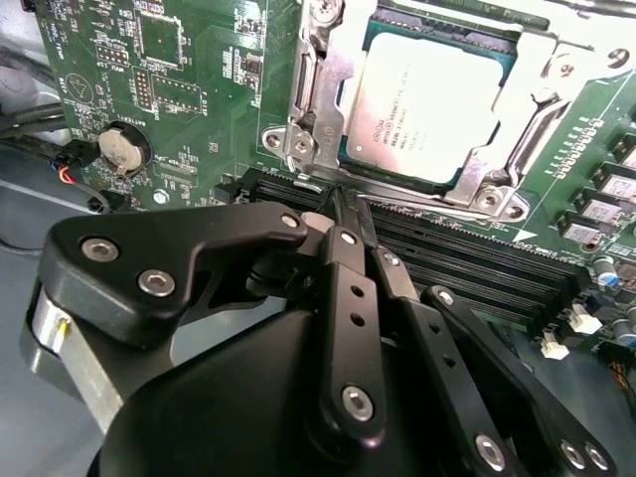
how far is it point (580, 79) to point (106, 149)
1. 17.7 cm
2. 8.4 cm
1. 17.7 cm
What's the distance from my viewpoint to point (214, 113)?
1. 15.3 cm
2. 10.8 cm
1. 15.3 cm
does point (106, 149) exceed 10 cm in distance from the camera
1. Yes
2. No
1. Yes
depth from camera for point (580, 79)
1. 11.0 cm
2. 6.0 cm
1. 11.0 cm
